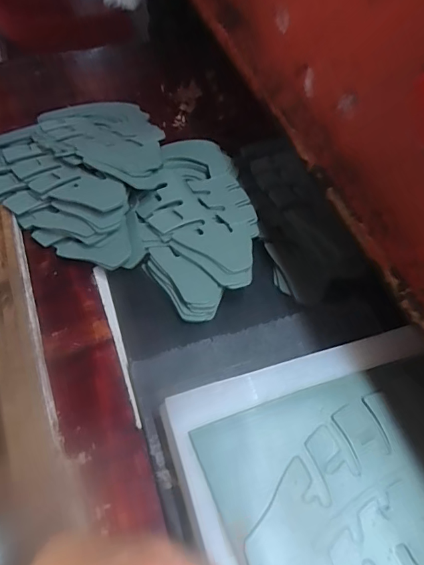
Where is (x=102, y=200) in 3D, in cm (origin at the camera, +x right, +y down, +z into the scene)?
(-10.6, -7.9, 43.4)

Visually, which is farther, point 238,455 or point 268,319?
point 268,319

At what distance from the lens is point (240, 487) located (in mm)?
316

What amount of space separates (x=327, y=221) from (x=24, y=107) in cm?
43.2

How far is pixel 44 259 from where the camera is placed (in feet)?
1.499

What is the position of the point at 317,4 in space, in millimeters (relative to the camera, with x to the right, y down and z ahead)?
(89, -235, 382)

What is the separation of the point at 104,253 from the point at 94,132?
14.6 cm

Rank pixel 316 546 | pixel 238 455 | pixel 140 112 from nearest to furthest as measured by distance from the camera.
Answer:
pixel 316 546 < pixel 238 455 < pixel 140 112

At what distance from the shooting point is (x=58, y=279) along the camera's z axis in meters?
0.451

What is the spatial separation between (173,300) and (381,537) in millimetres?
245

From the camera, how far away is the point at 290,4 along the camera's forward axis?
15.78 inches

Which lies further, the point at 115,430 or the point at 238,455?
the point at 115,430

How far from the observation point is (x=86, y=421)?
1.243 feet

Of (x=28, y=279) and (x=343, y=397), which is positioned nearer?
(x=343, y=397)

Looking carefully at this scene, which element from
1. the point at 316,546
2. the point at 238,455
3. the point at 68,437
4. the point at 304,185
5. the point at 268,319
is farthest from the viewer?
the point at 304,185

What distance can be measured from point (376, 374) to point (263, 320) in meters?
0.111

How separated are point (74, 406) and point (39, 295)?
0.123m

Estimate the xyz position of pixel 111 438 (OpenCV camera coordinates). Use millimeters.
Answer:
(-83, 129, 374)

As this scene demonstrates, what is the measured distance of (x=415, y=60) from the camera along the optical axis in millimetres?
312

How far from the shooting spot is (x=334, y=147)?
379 mm

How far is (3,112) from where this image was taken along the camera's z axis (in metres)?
0.620

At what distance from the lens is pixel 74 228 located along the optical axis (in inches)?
17.55

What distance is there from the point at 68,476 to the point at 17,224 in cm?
24.7
